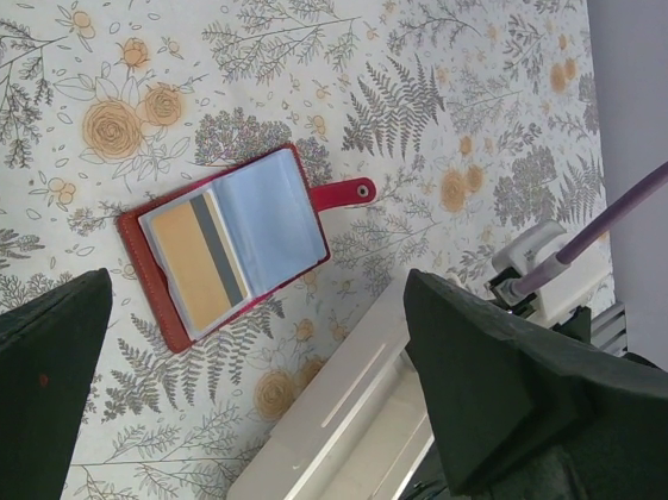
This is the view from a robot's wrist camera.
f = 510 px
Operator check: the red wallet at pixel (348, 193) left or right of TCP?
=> Right.
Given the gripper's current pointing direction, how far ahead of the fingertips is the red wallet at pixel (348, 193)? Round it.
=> 0.21 m.
